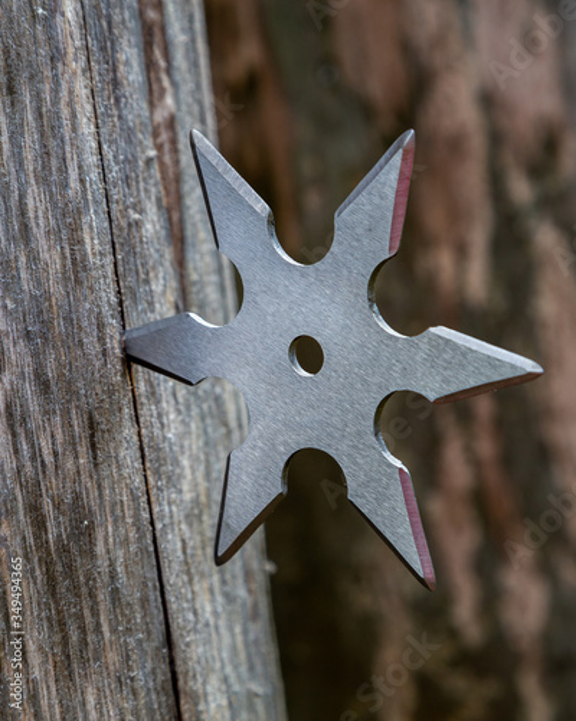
In reality, the metal throwing star at pixel <342, 343> is 3.9 inches wide.
The photo places the metal throwing star at pixel <342, 343> at a depth of 9.1 inches.
